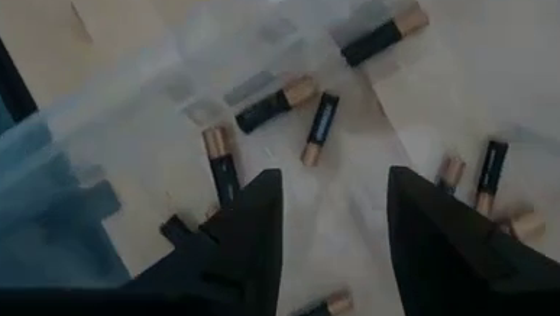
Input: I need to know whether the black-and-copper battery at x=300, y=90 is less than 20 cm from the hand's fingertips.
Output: yep
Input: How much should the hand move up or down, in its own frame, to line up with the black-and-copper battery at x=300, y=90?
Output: down: 3.0 cm
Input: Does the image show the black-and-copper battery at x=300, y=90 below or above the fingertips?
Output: above
